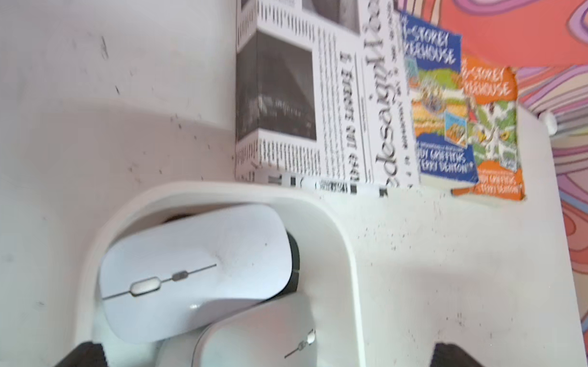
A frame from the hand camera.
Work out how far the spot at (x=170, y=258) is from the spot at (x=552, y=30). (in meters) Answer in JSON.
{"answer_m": 0.643}
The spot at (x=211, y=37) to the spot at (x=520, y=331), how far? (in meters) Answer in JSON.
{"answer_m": 0.531}
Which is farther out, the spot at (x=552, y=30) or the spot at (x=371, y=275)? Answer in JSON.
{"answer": "spot at (x=552, y=30)"}
